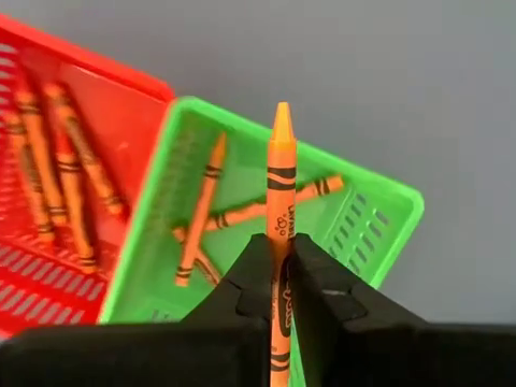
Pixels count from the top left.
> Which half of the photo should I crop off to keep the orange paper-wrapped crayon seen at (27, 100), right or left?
right
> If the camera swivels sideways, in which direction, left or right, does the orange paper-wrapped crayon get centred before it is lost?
left
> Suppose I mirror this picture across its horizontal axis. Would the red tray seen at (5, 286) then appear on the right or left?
left
